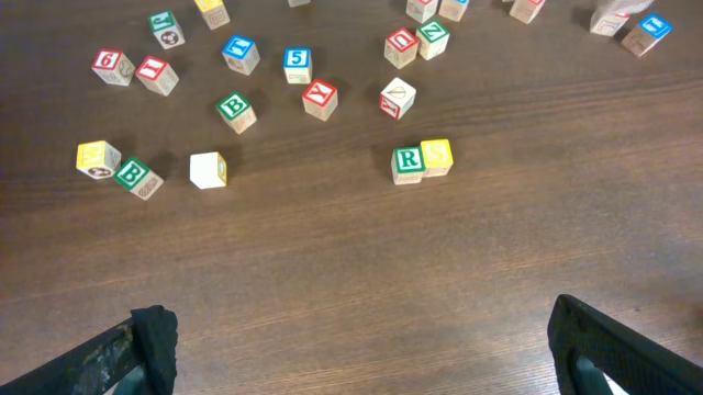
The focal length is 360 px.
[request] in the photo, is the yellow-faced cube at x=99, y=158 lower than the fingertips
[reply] no
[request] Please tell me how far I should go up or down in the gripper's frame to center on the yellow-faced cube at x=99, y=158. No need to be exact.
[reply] down: 6 cm
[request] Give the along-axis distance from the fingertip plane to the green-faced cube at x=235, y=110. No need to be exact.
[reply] 33 cm
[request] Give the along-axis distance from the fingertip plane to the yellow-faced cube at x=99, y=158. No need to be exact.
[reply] 29 cm
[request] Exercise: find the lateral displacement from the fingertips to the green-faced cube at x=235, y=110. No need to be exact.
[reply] left: 13 cm
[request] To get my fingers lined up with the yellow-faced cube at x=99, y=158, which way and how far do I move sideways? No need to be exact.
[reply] left: 27 cm
